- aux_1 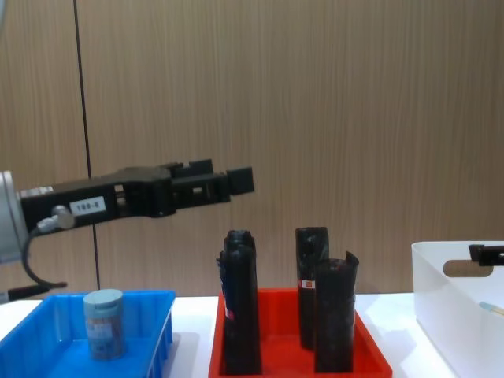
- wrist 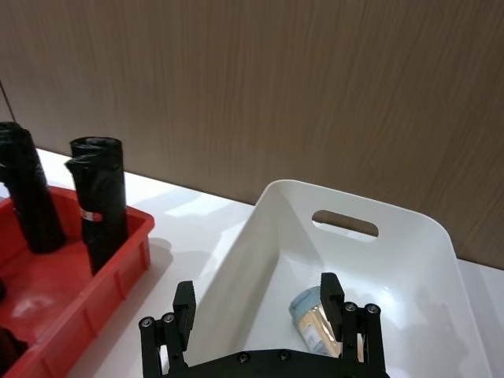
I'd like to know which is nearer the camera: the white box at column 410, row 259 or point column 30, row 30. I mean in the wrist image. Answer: The white box at column 410, row 259.
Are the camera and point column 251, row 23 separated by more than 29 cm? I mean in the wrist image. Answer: Yes.
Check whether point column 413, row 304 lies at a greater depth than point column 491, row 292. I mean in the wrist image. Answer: No.
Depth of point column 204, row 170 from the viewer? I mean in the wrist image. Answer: 50.7 cm.
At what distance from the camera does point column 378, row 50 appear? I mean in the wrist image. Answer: 34.0 cm.
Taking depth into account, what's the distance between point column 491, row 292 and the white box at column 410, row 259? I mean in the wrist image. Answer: 15.6 cm.
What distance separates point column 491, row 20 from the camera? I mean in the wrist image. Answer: 29.7 cm.
